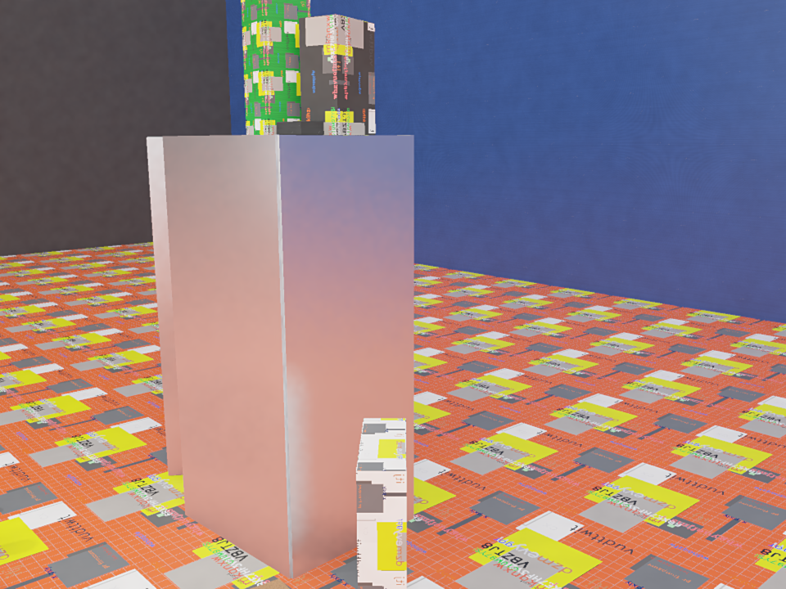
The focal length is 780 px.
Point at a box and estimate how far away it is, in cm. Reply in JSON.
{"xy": [337, 74], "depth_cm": 103.5}
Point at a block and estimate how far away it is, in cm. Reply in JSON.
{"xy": [300, 128], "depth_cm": 101.2}
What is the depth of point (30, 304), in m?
2.851
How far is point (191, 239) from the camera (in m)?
1.114
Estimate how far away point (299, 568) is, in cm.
106.6
